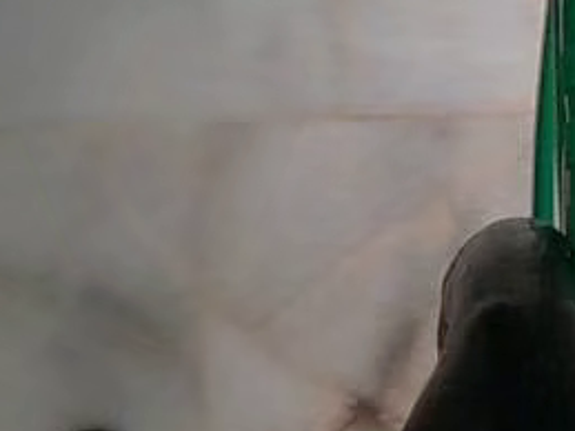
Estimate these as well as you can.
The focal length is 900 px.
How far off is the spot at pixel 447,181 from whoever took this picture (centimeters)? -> About 66.6cm
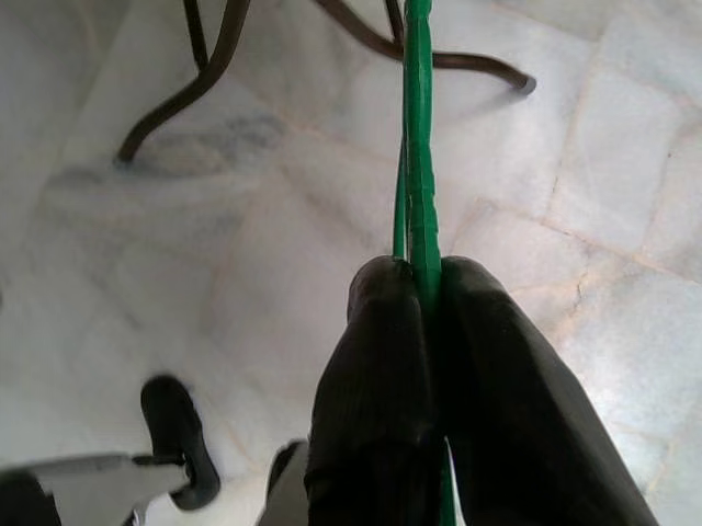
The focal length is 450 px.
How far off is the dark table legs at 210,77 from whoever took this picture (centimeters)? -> About 53.6cm
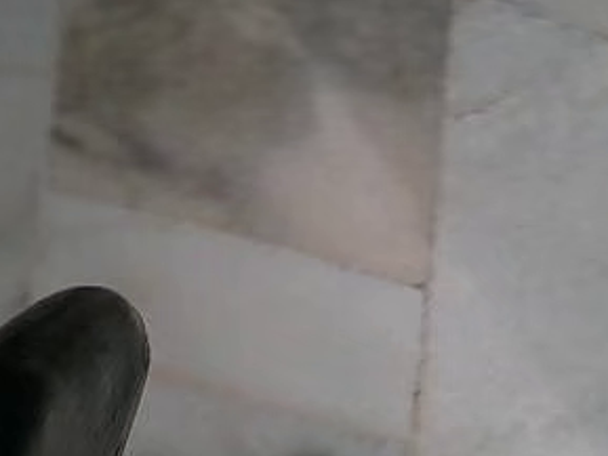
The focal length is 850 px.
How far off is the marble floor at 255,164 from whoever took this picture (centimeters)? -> About 66.7cm
